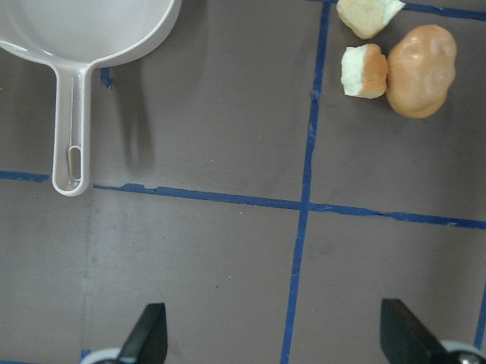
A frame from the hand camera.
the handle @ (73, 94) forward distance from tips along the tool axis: 19 centimeters
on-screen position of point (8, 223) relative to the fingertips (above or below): above
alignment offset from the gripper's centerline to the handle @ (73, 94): 18 centimeters left, 12 centimeters up
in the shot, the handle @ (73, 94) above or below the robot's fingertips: above
